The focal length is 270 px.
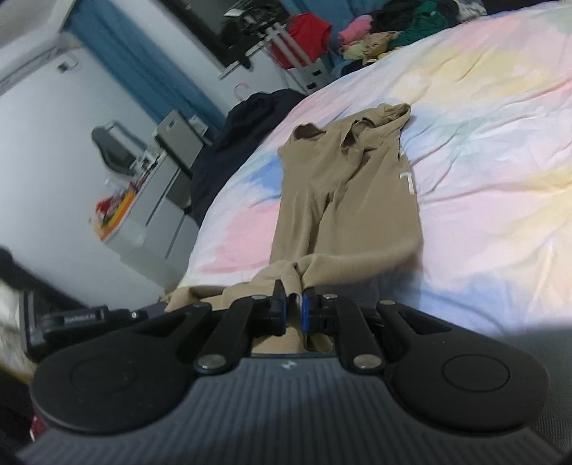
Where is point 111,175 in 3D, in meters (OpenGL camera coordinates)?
(-1.310, 0.344, -1.588)

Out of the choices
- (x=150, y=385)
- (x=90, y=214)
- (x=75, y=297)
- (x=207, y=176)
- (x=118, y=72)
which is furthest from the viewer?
(x=118, y=72)

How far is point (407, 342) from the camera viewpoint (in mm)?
62

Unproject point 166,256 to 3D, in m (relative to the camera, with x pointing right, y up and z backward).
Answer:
(-0.717, -0.191, -1.399)

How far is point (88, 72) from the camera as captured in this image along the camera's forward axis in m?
1.563

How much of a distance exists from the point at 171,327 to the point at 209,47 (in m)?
2.275

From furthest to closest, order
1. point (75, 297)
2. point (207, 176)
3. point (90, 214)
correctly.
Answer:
point (90, 214)
point (75, 297)
point (207, 176)

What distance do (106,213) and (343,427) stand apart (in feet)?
5.600

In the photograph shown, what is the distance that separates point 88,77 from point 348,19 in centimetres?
218.2

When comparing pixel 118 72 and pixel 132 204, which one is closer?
pixel 132 204

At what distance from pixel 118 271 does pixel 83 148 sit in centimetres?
95.3

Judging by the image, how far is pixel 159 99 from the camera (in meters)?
1.898

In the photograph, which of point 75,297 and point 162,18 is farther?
point 162,18

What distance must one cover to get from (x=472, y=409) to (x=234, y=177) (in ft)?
2.728

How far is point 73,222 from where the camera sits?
1258 millimetres

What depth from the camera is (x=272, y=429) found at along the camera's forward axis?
3.8 centimetres

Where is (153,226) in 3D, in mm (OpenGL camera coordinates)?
(-790, -21, -1384)

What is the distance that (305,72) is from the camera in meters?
1.320

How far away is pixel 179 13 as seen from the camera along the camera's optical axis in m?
1.483

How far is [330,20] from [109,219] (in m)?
1.774

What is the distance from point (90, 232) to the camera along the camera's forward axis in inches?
52.79

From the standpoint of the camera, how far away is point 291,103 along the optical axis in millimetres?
879

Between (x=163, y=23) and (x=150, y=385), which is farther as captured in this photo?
(x=163, y=23)
